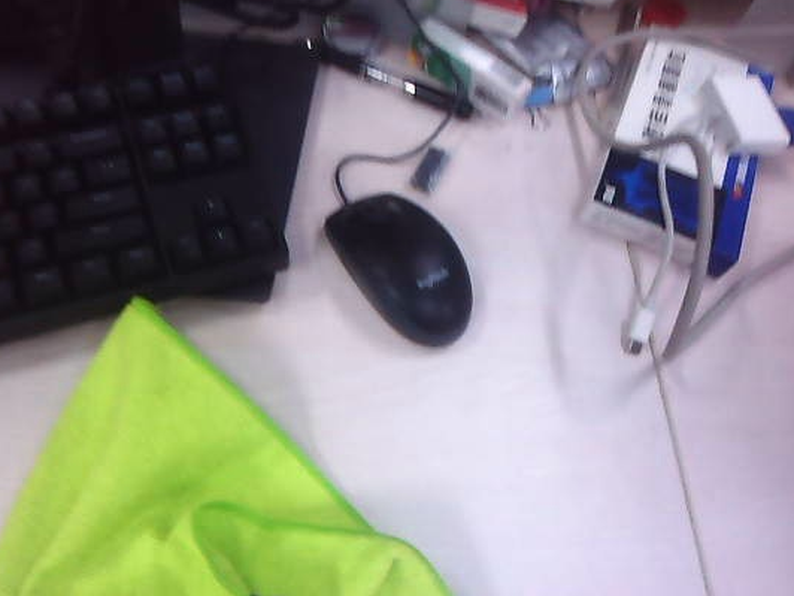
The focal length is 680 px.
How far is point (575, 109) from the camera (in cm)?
49.8
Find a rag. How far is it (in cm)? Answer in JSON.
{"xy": [188, 528], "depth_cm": 30.5}
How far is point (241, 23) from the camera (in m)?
0.472
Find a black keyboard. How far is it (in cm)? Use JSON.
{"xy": [38, 187], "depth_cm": 36.7}
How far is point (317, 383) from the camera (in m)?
0.382
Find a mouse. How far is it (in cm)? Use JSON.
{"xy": [400, 266], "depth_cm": 38.4}
